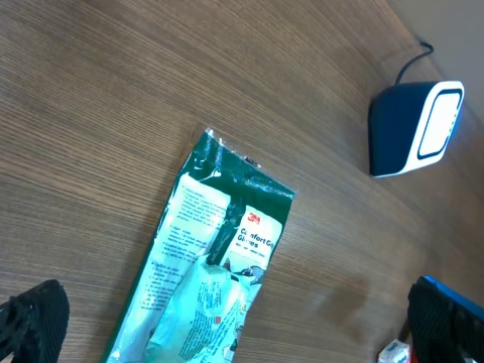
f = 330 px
Q1. Estimate how much forward motion is left before the fingertips draw even with the packet at (228,206).
A1. 7.6 inches

